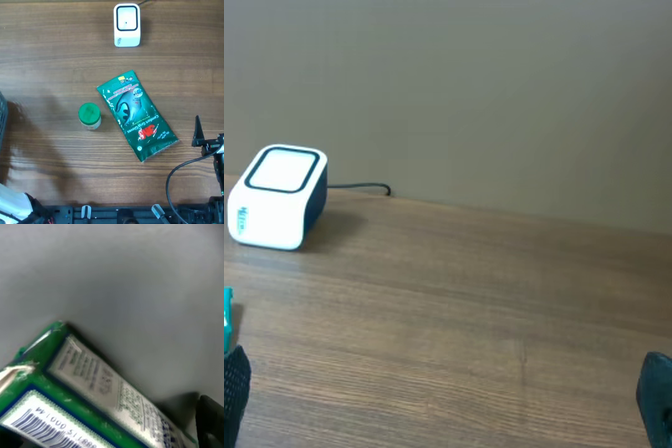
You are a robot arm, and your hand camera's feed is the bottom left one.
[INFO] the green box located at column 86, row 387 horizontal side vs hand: Left
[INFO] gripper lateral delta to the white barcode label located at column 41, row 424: 2.2 cm to the left
